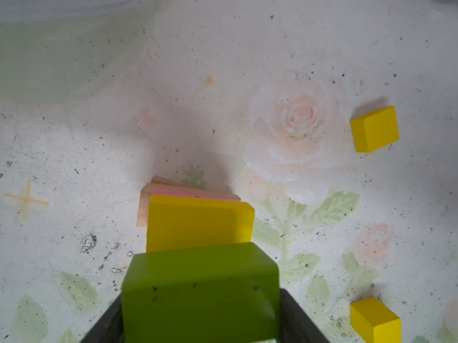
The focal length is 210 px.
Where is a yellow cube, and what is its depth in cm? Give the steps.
Position in the image: (375, 322)
Edges: (361, 337), (390, 310)
Size in pixels = sqrt((390 - 361)^2 + (337 - 310)^2) = 40 px
Real size ≈ 4.0 cm
Depth = focal length * real size / size in pixels = 210 * 4.0 / 40 = 21.0 cm
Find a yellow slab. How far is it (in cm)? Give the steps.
Position in the image: (188, 221)
Edges: (148, 223), (252, 231)
Size in pixels = sqrt((252 - 148)^2 + (231 - 223)^2) = 104 px
Real size ≈ 5.9 cm
Depth = focal length * real size / size in pixels = 210 * 5.9 / 104 = 11.9 cm
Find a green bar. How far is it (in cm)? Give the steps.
Position in the image: (200, 296)
Edges: (122, 310), (279, 293)
Size in pixels = sqrt((279 - 122)^2 + (310 - 293)^2) = 158 px
Real size ≈ 6.0 cm
Depth = focal length * real size / size in pixels = 210 * 6.0 / 158 = 8.0 cm
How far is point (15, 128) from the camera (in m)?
0.167
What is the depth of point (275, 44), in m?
0.179
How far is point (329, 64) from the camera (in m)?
0.187
